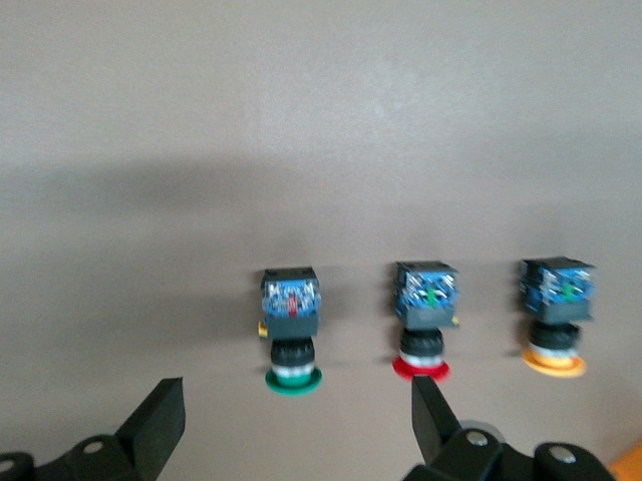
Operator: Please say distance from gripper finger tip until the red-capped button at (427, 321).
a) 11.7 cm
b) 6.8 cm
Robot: a) 11.7 cm
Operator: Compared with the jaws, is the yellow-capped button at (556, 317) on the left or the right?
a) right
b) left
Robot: a) right
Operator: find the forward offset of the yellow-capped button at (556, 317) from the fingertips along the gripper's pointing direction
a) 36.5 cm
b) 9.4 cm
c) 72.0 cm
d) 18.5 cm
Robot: b) 9.4 cm
